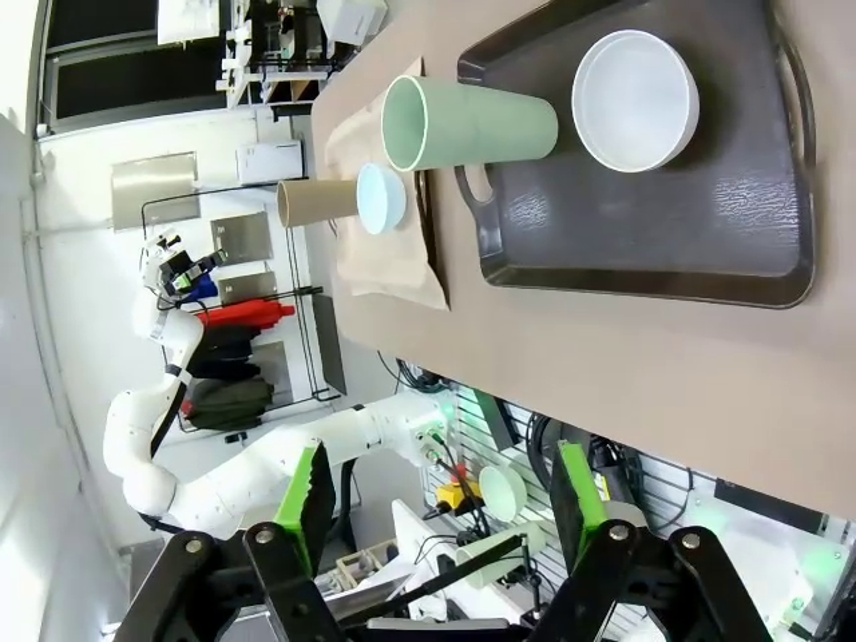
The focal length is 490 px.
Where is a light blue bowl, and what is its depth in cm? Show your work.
Location: (381, 197)
Opposite edges: (381, 166), (381, 233)
Span in the image = 233 − 166 = 67 px
Real span ≈ 10.3 cm
Depth = focal length × real span ÷ span in the image = 490 × 10.3 ÷ 67 = 75.3 cm
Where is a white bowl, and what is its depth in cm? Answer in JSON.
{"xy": [634, 100], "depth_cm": 35.7}
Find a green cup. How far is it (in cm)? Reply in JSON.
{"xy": [438, 123], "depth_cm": 37.3}
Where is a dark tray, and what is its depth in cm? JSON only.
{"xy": [714, 226], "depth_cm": 33.5}
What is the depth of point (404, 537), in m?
1.31
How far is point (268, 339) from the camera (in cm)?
434.5
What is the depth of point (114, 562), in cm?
375.8
